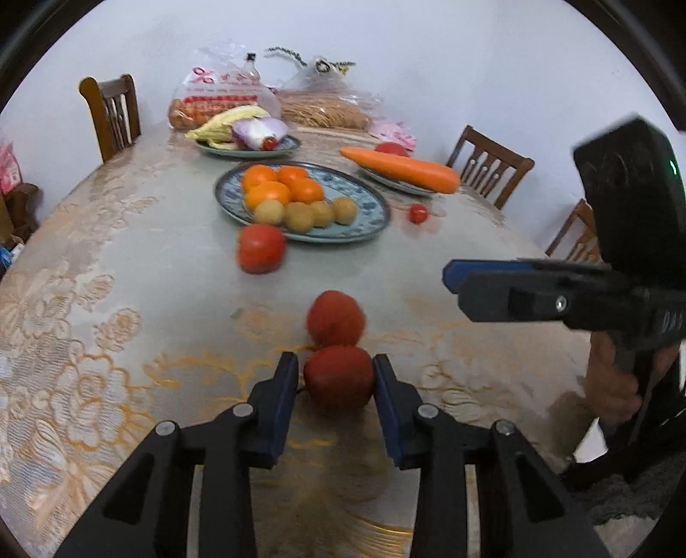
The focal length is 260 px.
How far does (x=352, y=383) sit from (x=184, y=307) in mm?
107

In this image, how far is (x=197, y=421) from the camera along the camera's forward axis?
0.098 metres

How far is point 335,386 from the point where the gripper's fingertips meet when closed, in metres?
0.030

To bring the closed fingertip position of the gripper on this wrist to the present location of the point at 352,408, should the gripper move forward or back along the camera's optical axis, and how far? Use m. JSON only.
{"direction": "back", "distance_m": 0.025}

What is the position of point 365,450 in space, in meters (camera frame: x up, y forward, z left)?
(-0.074, 0.108, -0.016)

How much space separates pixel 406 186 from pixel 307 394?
0.333m

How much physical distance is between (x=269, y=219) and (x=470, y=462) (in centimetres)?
18.4

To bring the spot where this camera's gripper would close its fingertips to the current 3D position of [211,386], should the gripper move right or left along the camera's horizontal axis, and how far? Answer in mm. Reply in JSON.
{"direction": "left", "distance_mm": 58}

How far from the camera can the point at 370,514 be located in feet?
0.277

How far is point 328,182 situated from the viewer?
0.980 feet

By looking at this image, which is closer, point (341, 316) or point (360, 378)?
point (360, 378)

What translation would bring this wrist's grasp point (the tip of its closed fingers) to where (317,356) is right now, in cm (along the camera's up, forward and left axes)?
(0.8, -2.1, 0.6)

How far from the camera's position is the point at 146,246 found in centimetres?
16.7

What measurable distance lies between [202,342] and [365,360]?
0.086 metres

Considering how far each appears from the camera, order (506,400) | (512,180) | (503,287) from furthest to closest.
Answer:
(512,180)
(506,400)
(503,287)

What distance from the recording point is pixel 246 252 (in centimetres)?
15.5

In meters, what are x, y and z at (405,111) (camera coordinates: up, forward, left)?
(0.973, 1.123, -0.395)

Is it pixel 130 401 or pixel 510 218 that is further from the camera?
pixel 510 218

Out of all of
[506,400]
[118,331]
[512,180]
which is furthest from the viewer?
[512,180]

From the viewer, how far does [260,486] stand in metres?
0.085

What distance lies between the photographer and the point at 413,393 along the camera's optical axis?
0.088 meters

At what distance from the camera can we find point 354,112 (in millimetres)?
623

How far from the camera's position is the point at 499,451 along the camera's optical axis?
53 mm

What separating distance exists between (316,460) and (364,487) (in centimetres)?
2.6

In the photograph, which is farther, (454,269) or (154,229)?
(154,229)

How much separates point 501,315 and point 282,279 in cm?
13.5

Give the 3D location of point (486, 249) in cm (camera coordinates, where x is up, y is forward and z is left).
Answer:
(5.9, 30.7, -20.9)
